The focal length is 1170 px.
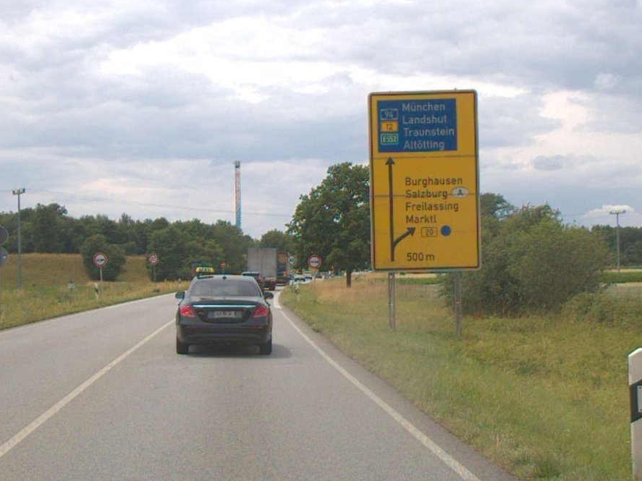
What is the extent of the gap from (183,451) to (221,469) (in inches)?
43.3

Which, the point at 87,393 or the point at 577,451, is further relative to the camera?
the point at 87,393

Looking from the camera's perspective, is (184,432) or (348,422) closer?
(184,432)

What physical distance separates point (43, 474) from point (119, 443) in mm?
1728

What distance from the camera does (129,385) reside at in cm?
1600

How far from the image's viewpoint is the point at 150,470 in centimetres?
917

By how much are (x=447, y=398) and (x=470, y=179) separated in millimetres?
19311

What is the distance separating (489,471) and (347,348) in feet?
45.5

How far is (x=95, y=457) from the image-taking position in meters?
9.74

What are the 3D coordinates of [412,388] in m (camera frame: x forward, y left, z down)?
(15.03, -1.17, 1.81)

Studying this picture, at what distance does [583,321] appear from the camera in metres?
32.0

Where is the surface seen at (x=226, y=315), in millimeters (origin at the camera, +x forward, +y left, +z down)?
(20728, 1690, 1281)

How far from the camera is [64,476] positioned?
876 cm

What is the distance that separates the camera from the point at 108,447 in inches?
406

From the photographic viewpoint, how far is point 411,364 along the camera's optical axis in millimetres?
18998

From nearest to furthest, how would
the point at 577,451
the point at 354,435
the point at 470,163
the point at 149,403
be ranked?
the point at 577,451, the point at 354,435, the point at 149,403, the point at 470,163

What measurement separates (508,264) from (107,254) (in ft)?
107

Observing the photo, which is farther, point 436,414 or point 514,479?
point 436,414

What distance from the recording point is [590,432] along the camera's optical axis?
11202 millimetres

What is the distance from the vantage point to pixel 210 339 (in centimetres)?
2055

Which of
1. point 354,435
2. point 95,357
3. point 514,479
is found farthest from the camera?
point 95,357

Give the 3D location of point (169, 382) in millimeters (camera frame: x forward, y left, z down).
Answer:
(16737, 2186, 1948)

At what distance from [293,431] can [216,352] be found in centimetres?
1139
